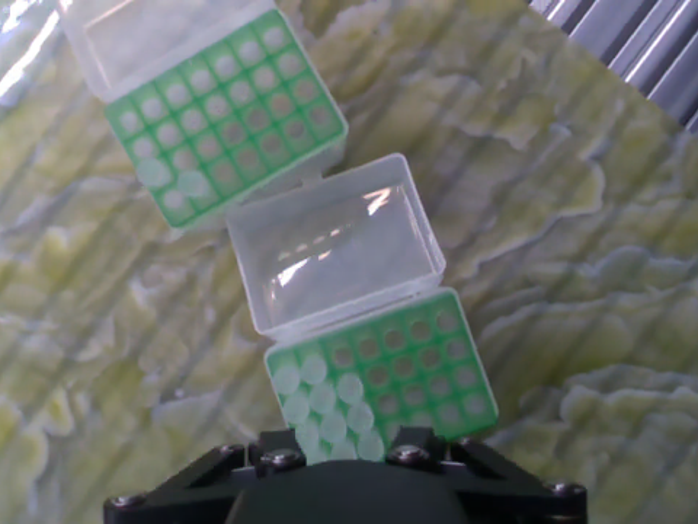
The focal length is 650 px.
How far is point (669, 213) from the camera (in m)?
0.53
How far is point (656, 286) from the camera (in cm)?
52.9
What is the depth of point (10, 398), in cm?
52.9
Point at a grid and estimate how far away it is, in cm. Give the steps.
Position in the image: (234, 115)
Endpoints: (137, 173), (313, 71)
Apparent size = √((313 − 137)² + (173 − 71)²) = 203 px
Actual size ≈ 12.0 cm
Depth = focal length × actual size ÷ apparent size = 650 × 12.0 ÷ 203 = 38.4 cm
